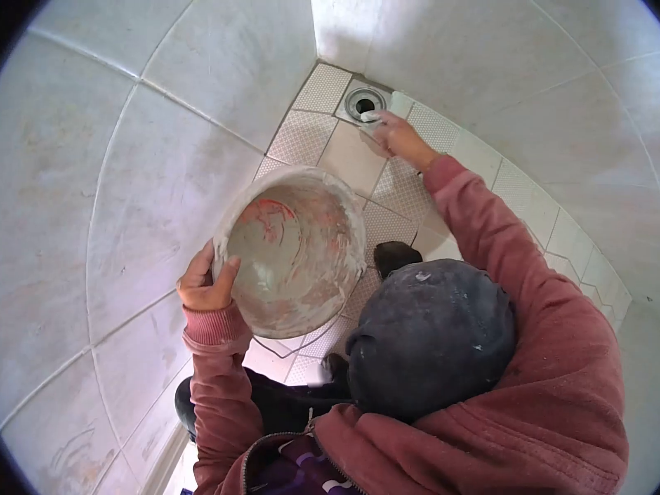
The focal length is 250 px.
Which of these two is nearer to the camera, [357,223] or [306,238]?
[357,223]

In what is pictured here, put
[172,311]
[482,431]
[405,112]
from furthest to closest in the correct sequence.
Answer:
[405,112] → [172,311] → [482,431]

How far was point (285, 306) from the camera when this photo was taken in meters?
0.42

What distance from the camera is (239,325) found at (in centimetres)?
28.1

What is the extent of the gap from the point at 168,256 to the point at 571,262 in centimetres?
96.9

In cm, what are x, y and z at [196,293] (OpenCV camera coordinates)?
(-15.0, 5.0, 25.3)

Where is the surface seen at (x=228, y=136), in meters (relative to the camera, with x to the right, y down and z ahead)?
(-0.145, -0.157, 0.315)

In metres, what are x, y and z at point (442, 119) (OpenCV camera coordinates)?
(0.244, -0.285, 0.469)

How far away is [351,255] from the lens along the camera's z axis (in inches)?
16.73

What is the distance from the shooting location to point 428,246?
514 mm

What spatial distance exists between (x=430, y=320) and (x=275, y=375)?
556 millimetres

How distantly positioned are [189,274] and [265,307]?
0.16m

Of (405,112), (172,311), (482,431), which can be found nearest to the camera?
(482,431)

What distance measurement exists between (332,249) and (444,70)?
376mm

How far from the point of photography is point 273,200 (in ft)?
1.54

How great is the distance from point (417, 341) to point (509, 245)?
0.19 meters

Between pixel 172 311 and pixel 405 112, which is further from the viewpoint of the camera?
pixel 405 112

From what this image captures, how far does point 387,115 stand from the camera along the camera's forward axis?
1.231 feet

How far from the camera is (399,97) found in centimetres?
46.6

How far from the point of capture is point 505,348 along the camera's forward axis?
0.401 feet

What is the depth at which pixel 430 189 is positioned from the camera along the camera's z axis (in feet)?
1.14

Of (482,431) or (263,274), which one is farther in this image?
(263,274)

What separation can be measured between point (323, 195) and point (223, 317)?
240 mm
